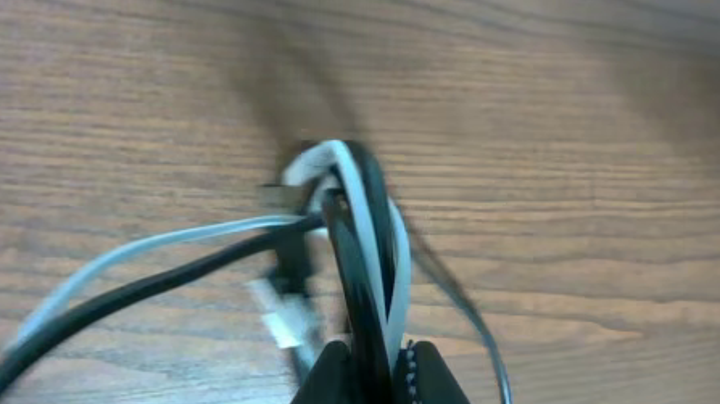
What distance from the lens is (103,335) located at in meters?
0.267

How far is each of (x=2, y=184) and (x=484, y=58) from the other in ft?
0.900

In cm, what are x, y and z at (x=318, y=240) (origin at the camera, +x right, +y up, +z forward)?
(-2.3, -2.1, 29.3)

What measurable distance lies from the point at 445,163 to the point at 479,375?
5.03 inches

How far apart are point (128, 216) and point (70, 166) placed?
38 mm

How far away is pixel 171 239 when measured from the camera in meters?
0.277

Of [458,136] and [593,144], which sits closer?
[458,136]

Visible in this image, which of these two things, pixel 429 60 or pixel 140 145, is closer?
pixel 140 145

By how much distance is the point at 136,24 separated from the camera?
0.922 ft

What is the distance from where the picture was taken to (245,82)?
29.2 centimetres

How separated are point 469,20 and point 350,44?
0.264 ft

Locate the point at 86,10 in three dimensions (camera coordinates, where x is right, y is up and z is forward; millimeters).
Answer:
(-143, 101, 276)

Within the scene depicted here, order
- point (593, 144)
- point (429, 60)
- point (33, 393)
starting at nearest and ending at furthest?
point (33, 393), point (429, 60), point (593, 144)

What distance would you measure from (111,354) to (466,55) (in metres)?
0.260

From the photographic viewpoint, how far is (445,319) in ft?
1.007

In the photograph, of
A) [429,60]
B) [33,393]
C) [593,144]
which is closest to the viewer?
[33,393]

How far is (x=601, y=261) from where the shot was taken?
33.3 cm

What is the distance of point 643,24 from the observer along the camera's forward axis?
355 millimetres

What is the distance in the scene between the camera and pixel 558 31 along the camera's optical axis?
0.339 metres

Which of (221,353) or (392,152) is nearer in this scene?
(221,353)

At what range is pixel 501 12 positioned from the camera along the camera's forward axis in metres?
0.331

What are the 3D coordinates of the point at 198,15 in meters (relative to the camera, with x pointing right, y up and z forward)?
(-0.089, 0.103, 0.289)

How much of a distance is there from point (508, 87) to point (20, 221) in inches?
11.08
